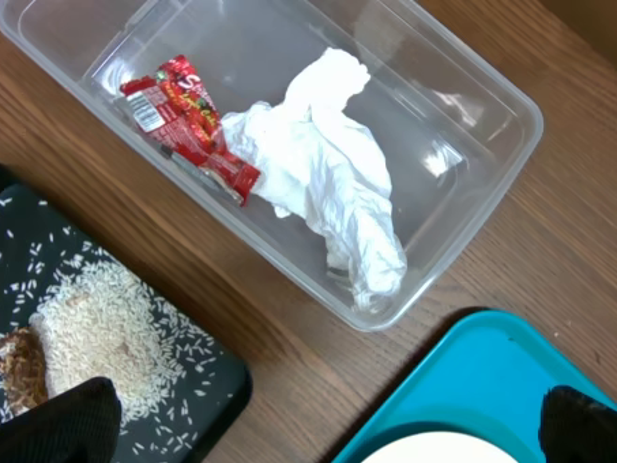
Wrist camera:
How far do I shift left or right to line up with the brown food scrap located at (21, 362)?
Left by 23.0 cm
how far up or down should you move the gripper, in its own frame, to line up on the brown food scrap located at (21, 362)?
Down by 14.7 cm
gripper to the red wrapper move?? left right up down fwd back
Left by 12.5 cm; up by 1.4 cm; forward by 28.8 cm
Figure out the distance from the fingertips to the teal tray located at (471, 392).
31.2 cm
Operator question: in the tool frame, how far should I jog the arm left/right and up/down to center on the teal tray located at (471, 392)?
Right by 11.7 cm; down by 20.1 cm
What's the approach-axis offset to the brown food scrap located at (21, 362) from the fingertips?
18.2 cm
